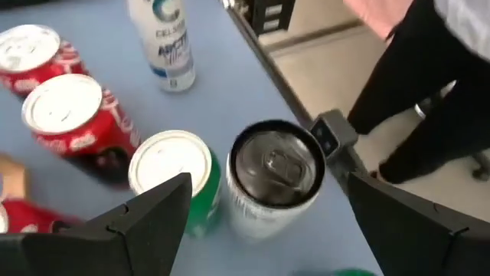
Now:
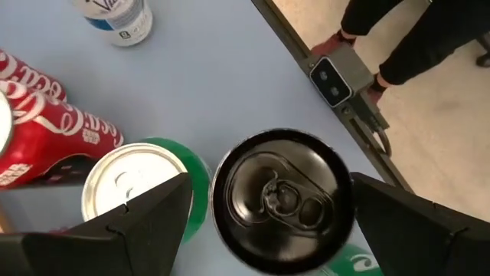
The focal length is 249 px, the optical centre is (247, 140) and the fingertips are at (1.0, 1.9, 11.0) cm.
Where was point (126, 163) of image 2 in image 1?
[166, 145]
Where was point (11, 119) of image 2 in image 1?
[100, 102]
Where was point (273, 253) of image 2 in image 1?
[266, 196]
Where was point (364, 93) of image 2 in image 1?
[350, 148]
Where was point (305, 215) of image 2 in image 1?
[291, 173]
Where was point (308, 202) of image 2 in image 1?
[294, 166]
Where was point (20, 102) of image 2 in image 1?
[107, 97]
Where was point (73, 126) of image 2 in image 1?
[128, 125]
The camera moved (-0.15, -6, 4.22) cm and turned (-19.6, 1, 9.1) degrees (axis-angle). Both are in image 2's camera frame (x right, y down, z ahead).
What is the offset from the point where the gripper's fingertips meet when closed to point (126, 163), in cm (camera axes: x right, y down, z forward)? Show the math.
Match in image 1: (166, 145)
Lens distortion: small
Corrected for the turn = (166, 145) rotated by (19.6, -1, -9.1) degrees = (152, 71)
Shift in y = 71 - 163 = -92 px
Pixels from centre = 71 - 140 = -69 px
Depth = (focal length · move down - pixels from centre · move ahead) / shift = (249 · (-6) - (-69) · 4.22) / (-92) = (-1494 - (-291.18)) / (-92) = -1202.82 / (-92) = 13.1 cm
Right of the camera = (x - centre x) · depth / focal length = (126 - 247) · 13.1 / 249 = -6.4 cm
Down from the camera = (y - centre y) · depth / focal length = (163 - 140) · 13.1 / 249 = 1.2 cm
Offset = (right, down, depth) - fingertips = (-6.4, 1.2, 13.1) - (1.0, 1.9, 11.0) = (-7.4, -0.7, 2.1) cm
Between the fingers? no
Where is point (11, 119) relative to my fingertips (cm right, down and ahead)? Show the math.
Match in image 1: (100, 102)
Lens distortion: small
Corrected for the turn = (100, 102) rotated by (19.6, -1, -9.1) degrees = (66, 34)
Shift in y = 34 - 119 = -85 px
Pixels from centre = 34 - 140 = -106 px
Depth = (focal length · move down - pixels from centre · move ahead) / shift = (249 · (-6) - (-106) · 4.22) / (-85) = (-1494 - (-447.32)) / (-85) = -1046.68 / (-85) = 12.3 cm
Right of the camera ≈ -11.9 cm
Down from the camera ≈ -1.0 cm
Offset = (right, down, depth) - fingertips = (-11.9, -1.0, 12.3) - (1.0, 1.9, 11.0) = (-12.9, -2.9, 1.3) cm
Between the fingers? no
